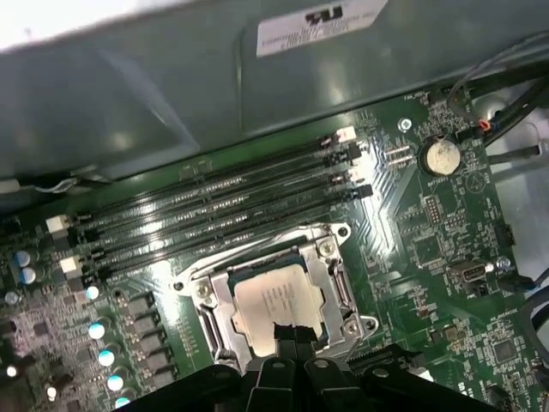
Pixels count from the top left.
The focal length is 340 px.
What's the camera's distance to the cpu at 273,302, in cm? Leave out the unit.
18.1
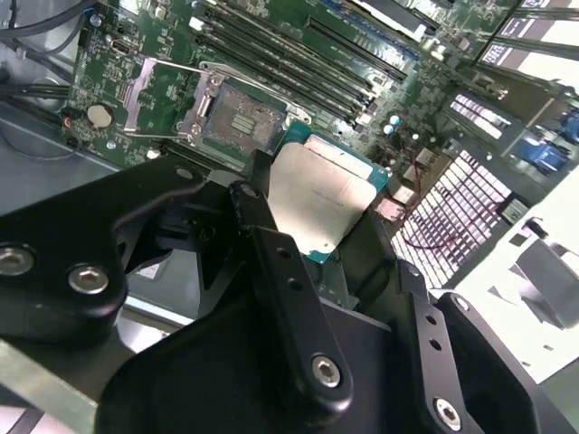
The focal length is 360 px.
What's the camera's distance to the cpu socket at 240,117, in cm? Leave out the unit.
31.0
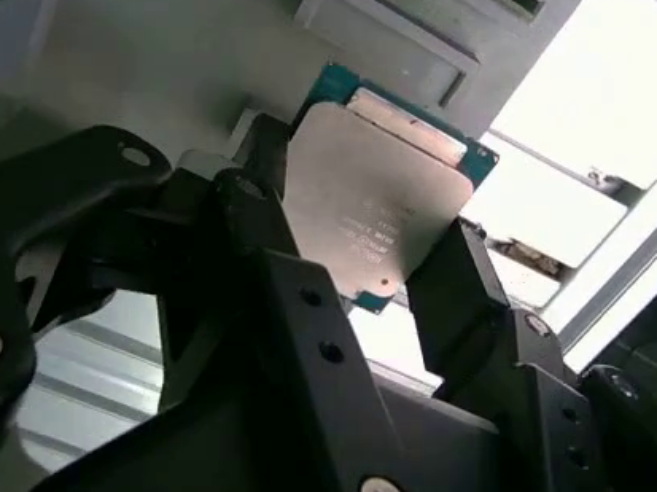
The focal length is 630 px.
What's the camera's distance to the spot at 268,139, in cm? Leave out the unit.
13.5
